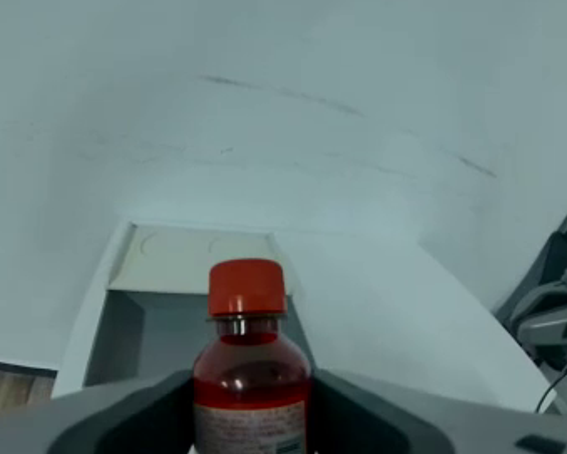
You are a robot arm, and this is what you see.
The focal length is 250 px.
Report the depth value at the small bottle at (251, 428). Tell me briefly.
It's roughly 6.4 centimeters from the lens.

Could you estimate how far the spot at (383, 136) is from the camera? Tell me briefly.
Maybe 55.5 centimeters.

What's the camera depth reading for the spot at (97, 111)? Tell me briefly.
Depth: 34.2 centimeters.

How far is the spot at (444, 106) from me, looking through this camera? Tell me briefly.
The camera is 56.2 centimeters from the spot at (444, 106).

Is the distance from the camera to the spot at (452, 195) smaller than the distance from the camera to the spot at (333, 359)? Yes or no?
No.

Tell me how far into the scene the spot at (234, 309) sits, measured from the camera. Tell me briefly.
7.9 centimeters, roughly.

How far from the camera would you say the spot at (429, 364) is? Tell me briefly.
31.0 centimeters.

